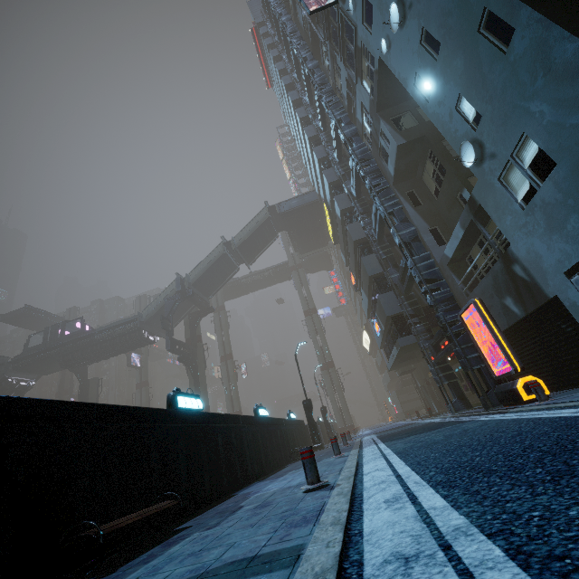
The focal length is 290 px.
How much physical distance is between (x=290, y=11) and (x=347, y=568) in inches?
1654

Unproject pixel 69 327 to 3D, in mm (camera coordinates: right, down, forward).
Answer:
(-29819, 5082, 39188)

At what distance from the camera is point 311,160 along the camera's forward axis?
28.7 metres

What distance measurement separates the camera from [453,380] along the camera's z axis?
14742 millimetres

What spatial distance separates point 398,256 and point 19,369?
4609 centimetres

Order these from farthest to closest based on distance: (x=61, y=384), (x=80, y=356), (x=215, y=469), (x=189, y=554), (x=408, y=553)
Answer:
(x=61, y=384) > (x=80, y=356) > (x=215, y=469) > (x=189, y=554) > (x=408, y=553)

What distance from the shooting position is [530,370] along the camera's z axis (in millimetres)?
10953

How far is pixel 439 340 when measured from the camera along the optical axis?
14.5 meters

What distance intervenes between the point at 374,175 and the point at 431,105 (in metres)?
4.44

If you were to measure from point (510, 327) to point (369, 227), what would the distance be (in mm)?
10585

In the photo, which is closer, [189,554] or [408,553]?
[408,553]

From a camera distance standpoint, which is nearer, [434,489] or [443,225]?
[434,489]

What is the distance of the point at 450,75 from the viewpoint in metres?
9.78

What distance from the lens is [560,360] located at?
9289 millimetres

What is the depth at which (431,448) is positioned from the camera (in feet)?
18.0

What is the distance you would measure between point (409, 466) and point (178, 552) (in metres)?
3.21

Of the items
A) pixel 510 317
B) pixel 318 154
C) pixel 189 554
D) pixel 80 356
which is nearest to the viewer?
pixel 189 554

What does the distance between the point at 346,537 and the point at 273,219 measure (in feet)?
126

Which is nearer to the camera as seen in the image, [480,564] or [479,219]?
[480,564]

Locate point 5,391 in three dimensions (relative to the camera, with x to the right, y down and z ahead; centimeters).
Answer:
(-3548, 1273, 3622)

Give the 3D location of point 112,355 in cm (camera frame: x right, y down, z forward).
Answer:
(-2230, 838, 3650)

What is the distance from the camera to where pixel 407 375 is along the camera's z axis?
131 ft

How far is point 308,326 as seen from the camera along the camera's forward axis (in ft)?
153
